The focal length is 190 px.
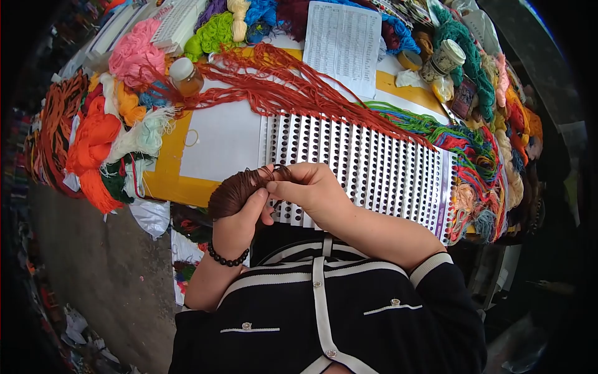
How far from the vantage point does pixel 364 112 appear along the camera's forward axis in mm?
426

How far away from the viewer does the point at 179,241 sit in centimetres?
99.8

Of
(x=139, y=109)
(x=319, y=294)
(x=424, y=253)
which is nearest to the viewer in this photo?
(x=319, y=294)

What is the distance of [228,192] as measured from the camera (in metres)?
0.237

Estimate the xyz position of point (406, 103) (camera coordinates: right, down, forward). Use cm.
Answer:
(32.3, -24.7, 45.8)

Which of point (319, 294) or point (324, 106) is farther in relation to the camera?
point (324, 106)

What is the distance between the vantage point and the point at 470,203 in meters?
0.381

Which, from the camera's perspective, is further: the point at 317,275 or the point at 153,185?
the point at 153,185

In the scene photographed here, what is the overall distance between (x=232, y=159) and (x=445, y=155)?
531 millimetres

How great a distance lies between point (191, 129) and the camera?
1.393ft

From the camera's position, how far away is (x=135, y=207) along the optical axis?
707 mm

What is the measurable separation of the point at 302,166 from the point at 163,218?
874 mm

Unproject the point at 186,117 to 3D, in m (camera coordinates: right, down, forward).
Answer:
(-0.291, -0.189, 0.430)

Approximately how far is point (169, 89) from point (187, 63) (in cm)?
11.7

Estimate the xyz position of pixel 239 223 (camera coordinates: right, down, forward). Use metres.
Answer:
(-0.072, 0.045, 0.238)

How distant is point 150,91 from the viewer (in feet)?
1.245

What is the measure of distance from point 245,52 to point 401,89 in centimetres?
47.2

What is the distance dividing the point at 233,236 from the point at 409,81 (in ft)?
2.035

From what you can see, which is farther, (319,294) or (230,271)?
(230,271)

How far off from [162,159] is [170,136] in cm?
6.3

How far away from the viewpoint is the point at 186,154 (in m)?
0.417

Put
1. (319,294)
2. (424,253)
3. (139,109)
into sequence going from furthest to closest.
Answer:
(139,109) > (424,253) > (319,294)

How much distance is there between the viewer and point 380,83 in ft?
1.488
